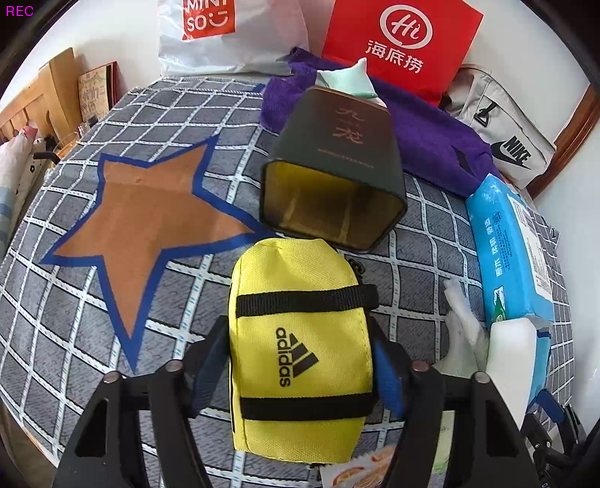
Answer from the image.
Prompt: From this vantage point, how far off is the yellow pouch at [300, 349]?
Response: Approximately 9.1 cm

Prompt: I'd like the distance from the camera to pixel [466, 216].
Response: Approximately 21.3 cm

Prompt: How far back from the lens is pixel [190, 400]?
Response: Approximately 6.0 cm

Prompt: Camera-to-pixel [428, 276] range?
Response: Approximately 16.3 cm

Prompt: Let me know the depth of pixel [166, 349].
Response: Approximately 10.9 cm

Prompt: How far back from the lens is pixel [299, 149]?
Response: Approximately 10.8 cm

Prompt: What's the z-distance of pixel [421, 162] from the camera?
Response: Approximately 19.7 cm

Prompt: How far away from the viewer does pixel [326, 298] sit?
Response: Approximately 10.2 cm

